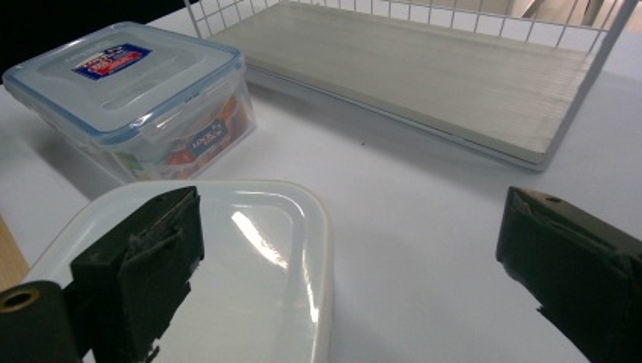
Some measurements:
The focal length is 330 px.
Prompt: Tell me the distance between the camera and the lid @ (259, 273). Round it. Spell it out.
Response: Twenty centimetres.

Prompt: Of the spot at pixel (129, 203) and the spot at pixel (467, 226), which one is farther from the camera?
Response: The spot at pixel (467, 226).

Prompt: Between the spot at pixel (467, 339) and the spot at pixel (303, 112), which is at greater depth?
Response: The spot at pixel (303, 112).

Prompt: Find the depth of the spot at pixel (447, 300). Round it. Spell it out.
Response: Seventeen centimetres.

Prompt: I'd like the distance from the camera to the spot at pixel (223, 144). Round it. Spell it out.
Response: Twenty-seven centimetres.

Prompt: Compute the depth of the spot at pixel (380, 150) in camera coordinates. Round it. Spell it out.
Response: Twenty-five centimetres.

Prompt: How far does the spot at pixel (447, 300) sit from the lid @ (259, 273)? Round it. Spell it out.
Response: Eleven centimetres.

